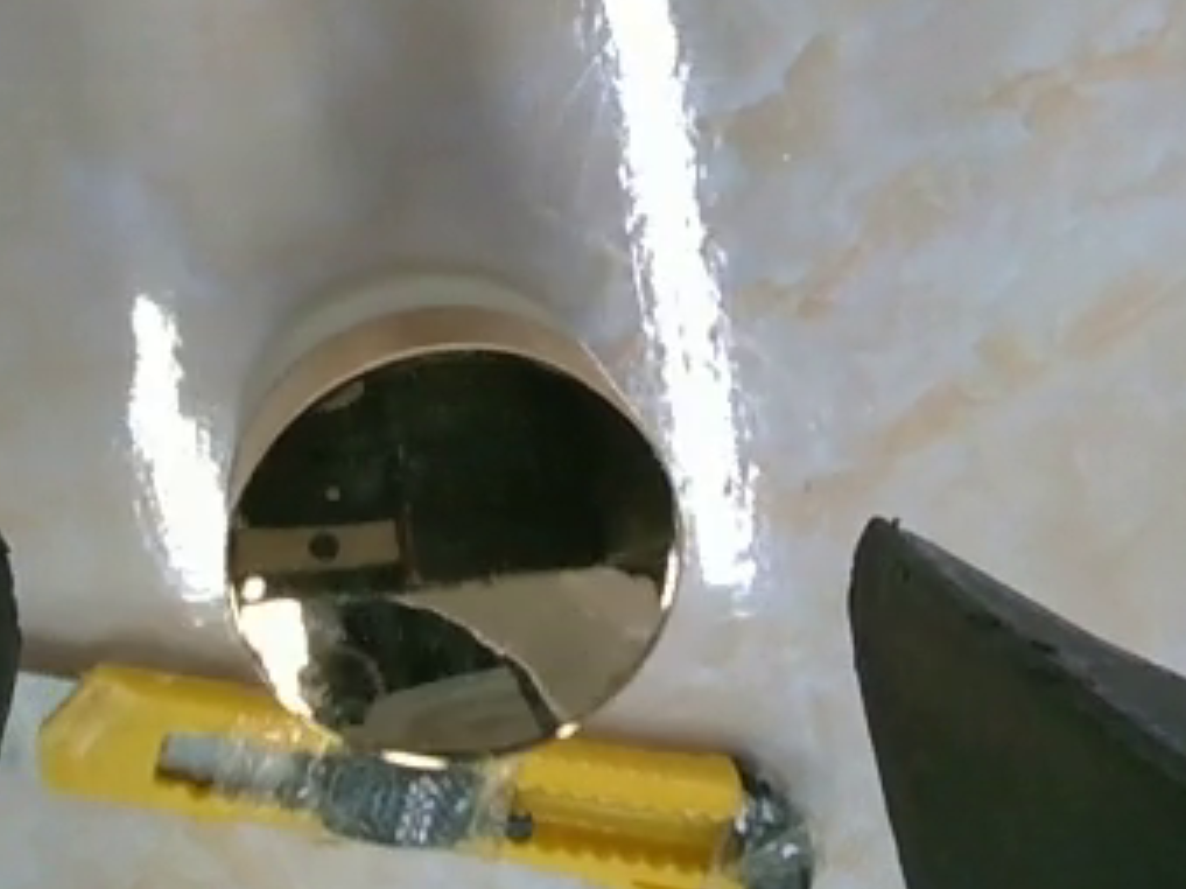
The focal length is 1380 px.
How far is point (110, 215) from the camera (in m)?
0.193
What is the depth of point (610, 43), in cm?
19.5
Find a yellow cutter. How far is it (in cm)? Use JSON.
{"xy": [690, 834], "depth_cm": 22.7}
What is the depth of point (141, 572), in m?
0.209
